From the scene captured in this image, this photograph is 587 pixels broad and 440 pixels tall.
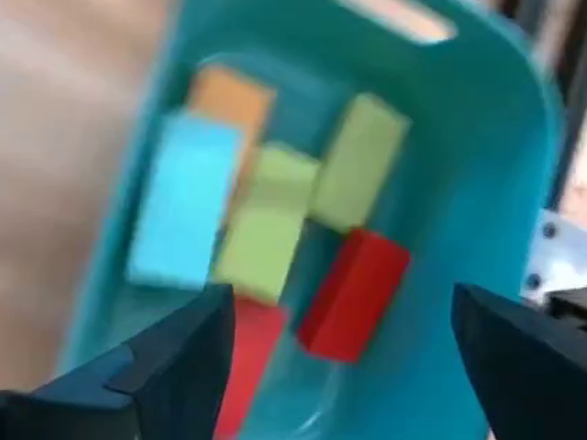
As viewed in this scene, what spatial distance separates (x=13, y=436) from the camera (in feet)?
0.126

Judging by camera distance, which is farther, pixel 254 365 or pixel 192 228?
pixel 254 365

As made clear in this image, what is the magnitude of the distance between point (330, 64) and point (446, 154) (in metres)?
0.068

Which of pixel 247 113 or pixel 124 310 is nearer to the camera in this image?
pixel 247 113

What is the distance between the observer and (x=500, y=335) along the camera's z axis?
8.3cm

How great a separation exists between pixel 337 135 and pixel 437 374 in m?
0.113

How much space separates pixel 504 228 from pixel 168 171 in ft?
0.438

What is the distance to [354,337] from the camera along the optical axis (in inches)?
8.53

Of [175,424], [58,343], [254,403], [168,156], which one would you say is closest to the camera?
[175,424]

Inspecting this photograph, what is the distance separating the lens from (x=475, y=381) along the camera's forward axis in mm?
93

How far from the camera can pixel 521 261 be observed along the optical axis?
0.172 meters

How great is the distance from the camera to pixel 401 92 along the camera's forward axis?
20.8 cm

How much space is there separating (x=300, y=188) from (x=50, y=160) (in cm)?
9.8

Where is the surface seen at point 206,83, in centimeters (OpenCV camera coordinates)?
(-3.0, -4.7, 15.7)

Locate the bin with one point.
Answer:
(507,140)

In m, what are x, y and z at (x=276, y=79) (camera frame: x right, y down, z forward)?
(-0.007, -0.064, 0.207)

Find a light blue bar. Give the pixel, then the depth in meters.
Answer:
(182, 203), 0.160 meters

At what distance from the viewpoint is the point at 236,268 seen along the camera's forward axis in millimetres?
179

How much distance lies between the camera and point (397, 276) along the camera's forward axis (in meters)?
0.219
